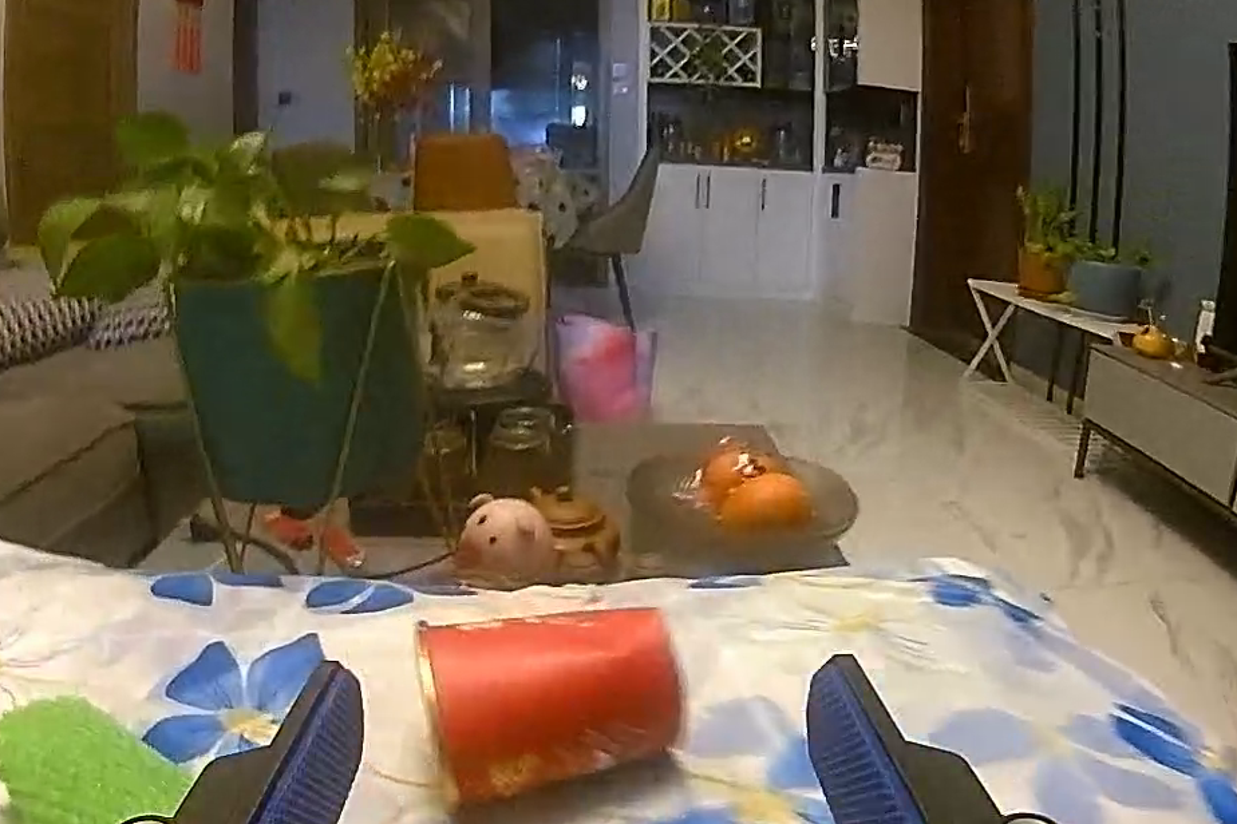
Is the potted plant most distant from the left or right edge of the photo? right
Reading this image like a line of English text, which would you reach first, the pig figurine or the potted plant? the potted plant
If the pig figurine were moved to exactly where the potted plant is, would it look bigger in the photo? yes
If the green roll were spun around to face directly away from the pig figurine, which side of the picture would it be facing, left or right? left
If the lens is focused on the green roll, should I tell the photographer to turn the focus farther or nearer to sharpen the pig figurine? farther
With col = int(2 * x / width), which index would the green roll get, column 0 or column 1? column 0
